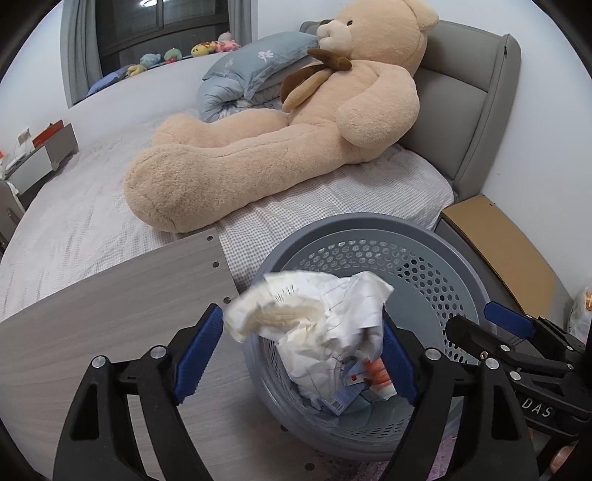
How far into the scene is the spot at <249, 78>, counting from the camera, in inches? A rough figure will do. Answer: 28 in or so.
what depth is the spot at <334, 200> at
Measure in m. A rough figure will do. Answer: Roughly 0.51 m from the viewpoint.
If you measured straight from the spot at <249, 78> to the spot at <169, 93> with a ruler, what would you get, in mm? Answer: Around 861 mm.
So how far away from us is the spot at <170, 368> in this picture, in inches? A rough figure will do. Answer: Somewhere near 3 in.
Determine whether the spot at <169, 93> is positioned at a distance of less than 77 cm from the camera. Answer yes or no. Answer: no
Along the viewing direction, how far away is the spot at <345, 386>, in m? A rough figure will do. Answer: 0.32 m.
